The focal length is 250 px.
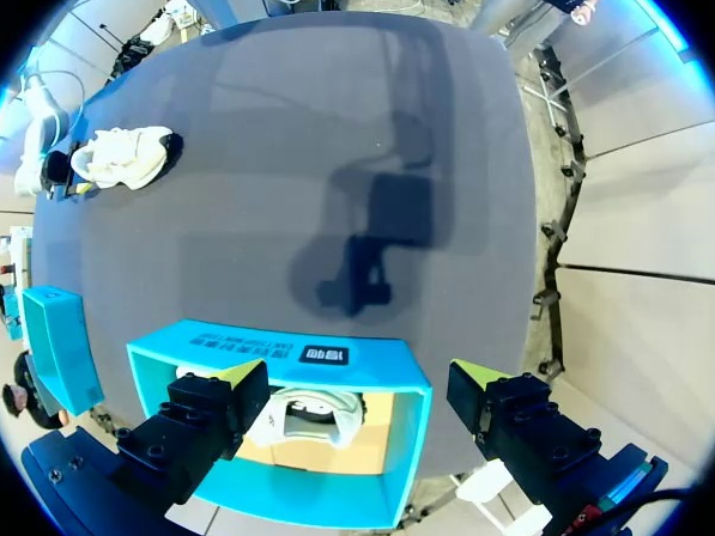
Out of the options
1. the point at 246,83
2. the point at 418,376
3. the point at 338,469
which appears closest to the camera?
the point at 418,376

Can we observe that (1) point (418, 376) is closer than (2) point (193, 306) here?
Yes

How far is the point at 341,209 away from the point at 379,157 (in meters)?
0.097

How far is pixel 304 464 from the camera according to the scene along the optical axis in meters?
0.366

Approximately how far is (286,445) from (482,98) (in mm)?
724

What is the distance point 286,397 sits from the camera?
0.863ft

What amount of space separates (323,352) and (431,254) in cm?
20.2

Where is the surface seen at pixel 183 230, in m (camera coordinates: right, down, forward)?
(-0.287, -0.062, 0.345)

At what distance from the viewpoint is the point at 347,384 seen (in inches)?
8.68

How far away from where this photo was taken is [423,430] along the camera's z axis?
0.736 ft

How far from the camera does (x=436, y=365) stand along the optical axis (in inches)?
14.37

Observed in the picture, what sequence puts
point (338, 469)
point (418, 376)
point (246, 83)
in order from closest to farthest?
point (418, 376) < point (246, 83) < point (338, 469)

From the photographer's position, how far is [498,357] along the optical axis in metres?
0.368

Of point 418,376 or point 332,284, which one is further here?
point 332,284

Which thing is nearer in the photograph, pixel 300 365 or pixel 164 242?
pixel 300 365

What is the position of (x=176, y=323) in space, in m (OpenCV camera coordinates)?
(-0.291, 0.089, 0.325)

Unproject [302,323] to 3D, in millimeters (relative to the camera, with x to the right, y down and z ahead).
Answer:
(-80, 81, 356)

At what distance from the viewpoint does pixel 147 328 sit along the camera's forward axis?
351 mm

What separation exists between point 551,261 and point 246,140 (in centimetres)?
151.6

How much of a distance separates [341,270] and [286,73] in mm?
359

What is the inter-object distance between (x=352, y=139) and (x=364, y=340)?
0.296m

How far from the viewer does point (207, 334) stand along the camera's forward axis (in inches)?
12.08

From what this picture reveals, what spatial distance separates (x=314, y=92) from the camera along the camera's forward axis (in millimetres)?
338
